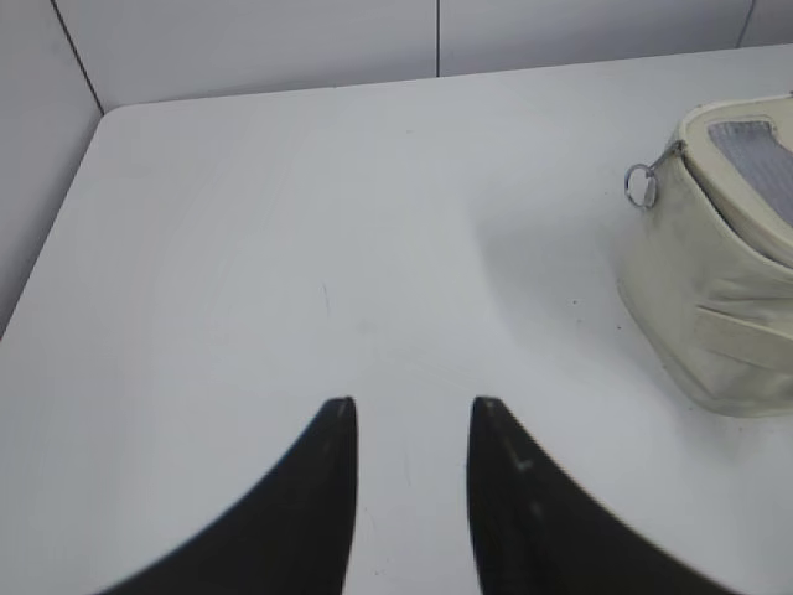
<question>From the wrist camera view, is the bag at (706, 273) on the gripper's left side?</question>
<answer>no</answer>
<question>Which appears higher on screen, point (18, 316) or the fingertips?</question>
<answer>point (18, 316)</answer>
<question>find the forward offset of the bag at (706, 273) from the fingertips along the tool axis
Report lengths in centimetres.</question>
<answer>22</answer>
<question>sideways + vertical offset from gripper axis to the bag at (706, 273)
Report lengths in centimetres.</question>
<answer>right: 17, down: 5</answer>
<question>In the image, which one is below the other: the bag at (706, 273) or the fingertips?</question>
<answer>the fingertips</answer>
